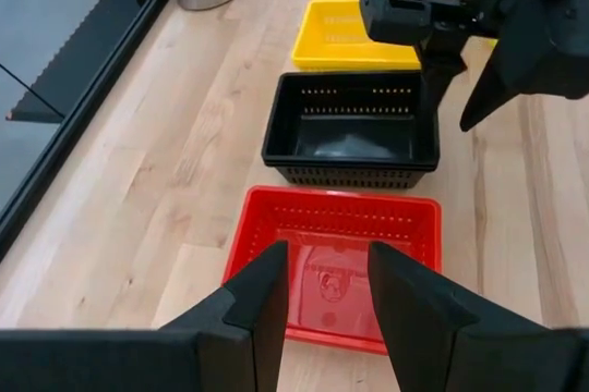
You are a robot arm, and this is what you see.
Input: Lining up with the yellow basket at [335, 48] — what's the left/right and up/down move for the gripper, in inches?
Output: Right by 1.5 in, up by 3.3 in
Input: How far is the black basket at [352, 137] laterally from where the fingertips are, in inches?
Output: Right by 2.0 in
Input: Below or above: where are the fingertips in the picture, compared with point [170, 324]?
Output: Above
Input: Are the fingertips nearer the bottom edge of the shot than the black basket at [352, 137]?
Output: Yes
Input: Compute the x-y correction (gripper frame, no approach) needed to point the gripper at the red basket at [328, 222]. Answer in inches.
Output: Right by 0.7 in, down by 2.8 in
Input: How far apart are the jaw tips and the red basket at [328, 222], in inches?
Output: 8.0 in
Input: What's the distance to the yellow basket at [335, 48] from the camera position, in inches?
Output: 18.1 in
